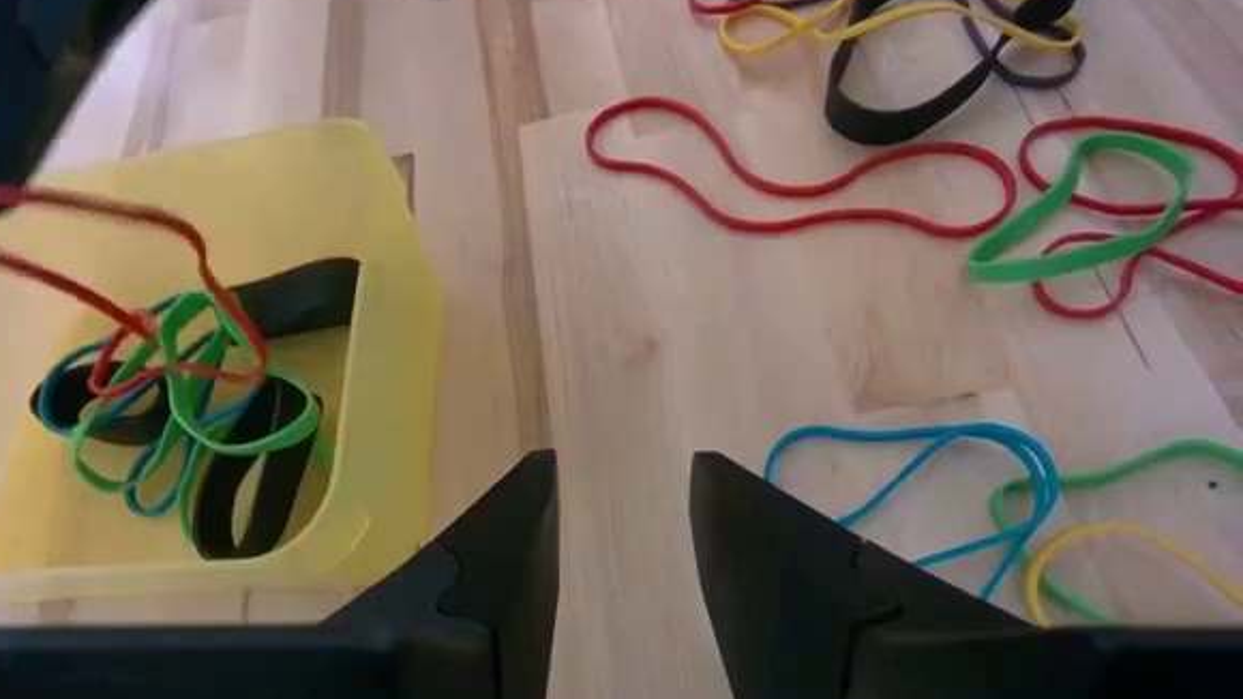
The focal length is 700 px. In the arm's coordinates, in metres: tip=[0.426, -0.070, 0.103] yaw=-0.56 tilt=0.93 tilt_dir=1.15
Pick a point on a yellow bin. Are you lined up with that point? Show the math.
Yellow bin: at (388, 290)
Where the gripper would land, going straight down: (665, 609)
Error right in the picture ≈ -0.065 m
Error up in the picture ≈ 0.074 m
Picture right, in the arm's axes = (cos(yaw), sin(yaw)) = (cos(-0.56), sin(-0.56)) = (0.847, -0.531)
Picture up, in the arm's axes = (-sin(yaw), cos(yaw)) = (0.531, 0.847)
Move = error right × picture right + error up × picture up = -0.065 × (0.847, -0.531) + 0.074 × (0.531, 0.847) = (-0.016, 0.097) m
Target = tip + move = (0.426, -0.070) + (-0.016, 0.097) = (0.410, 0.027) m
Length of the move = √((-0.016)² + 0.097²) = 0.098 m
Lined up (within 0.02 m)? 0.098 ≥ 0.02, so no
